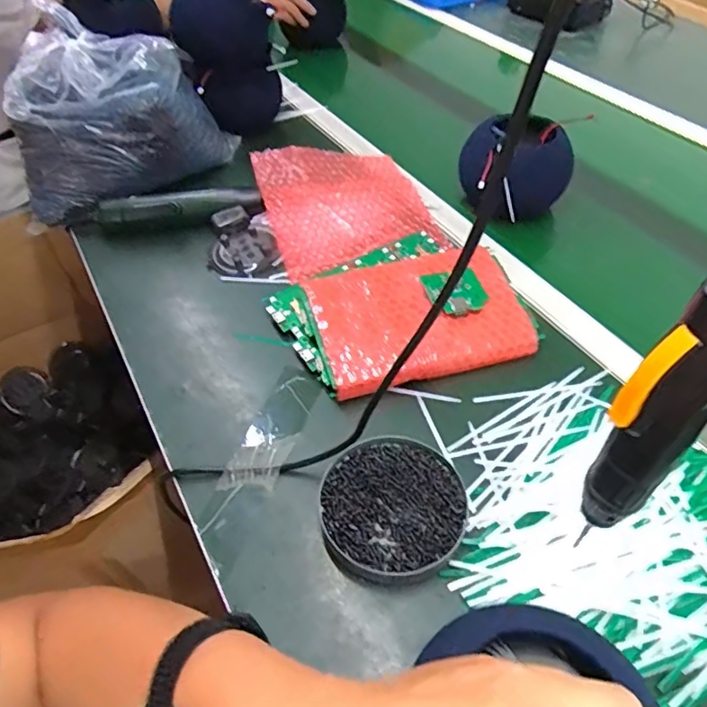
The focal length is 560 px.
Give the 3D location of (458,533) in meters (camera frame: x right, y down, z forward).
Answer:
(0.077, 0.133, 0.416)

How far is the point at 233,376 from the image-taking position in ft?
1.775

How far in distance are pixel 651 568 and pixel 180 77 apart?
722mm

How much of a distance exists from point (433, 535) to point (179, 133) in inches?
23.36

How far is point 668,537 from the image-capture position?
0.417 meters

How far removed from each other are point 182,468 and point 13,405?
33.41 inches

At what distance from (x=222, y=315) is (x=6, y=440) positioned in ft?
2.433

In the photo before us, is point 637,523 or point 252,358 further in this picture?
point 252,358

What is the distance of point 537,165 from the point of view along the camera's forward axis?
68.2 centimetres

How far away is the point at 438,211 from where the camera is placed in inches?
28.10

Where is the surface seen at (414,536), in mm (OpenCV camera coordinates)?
(45, 137, 421)

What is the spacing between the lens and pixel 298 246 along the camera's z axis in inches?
25.79

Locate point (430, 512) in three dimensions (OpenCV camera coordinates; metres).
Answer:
(0.059, 0.122, 0.431)

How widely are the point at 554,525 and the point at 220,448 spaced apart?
11.05 inches

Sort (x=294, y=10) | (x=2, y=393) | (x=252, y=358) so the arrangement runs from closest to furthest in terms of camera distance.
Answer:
(x=252, y=358) → (x=294, y=10) → (x=2, y=393)

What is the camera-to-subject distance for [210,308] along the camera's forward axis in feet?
2.002

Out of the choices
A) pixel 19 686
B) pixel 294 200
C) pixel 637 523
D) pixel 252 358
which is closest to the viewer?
pixel 19 686

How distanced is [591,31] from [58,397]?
1.340 m

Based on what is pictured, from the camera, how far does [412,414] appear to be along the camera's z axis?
0.509 metres

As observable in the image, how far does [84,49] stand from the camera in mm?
706

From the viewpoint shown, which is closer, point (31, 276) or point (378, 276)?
point (378, 276)

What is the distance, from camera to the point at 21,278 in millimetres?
1034

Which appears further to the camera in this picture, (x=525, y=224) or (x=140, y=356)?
(x=525, y=224)
